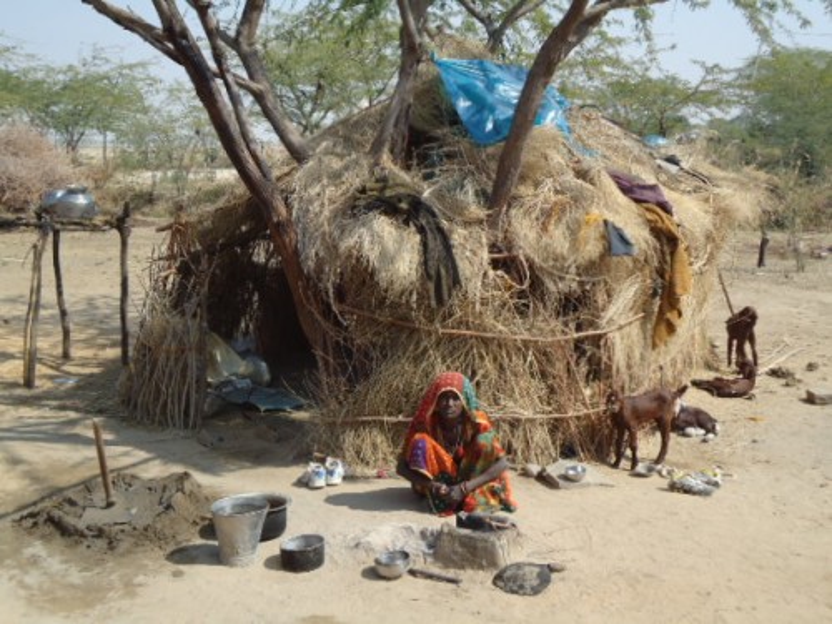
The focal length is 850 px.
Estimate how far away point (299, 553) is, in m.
4.23
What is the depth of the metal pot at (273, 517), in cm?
456.2
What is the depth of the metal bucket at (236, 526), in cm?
422.7
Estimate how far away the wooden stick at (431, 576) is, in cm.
415.2
